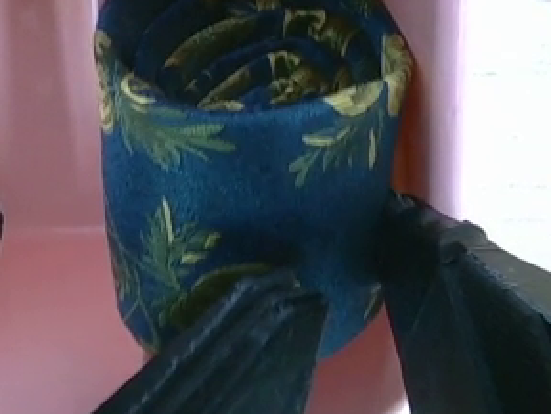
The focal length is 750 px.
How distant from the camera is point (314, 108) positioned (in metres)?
0.12

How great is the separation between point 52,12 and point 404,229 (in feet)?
0.41

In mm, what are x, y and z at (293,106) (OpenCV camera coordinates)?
(3, -16, 121)

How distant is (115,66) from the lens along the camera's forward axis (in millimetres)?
125

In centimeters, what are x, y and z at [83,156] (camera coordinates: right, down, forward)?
(-6.0, -1.6, 23.0)

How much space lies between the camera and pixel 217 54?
0.455ft

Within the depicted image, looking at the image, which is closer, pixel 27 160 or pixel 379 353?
pixel 379 353

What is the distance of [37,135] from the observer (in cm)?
22.6

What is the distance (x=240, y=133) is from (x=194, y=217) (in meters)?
0.02

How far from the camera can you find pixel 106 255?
0.775ft

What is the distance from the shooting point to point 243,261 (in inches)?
5.23

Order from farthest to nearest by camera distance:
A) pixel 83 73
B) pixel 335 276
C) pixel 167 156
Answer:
pixel 83 73 > pixel 335 276 > pixel 167 156

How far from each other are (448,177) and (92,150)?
0.12 metres

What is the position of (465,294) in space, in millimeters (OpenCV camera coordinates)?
(27, 12, 111)

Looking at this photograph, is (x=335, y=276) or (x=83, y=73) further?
(x=83, y=73)

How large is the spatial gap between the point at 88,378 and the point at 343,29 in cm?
10.9

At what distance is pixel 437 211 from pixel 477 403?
1.49 inches

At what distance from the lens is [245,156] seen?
0.398ft

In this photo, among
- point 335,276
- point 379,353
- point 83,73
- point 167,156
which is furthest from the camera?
point 83,73

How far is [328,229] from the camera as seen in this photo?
0.14m

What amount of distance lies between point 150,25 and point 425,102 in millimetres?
53

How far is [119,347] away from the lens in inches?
7.86
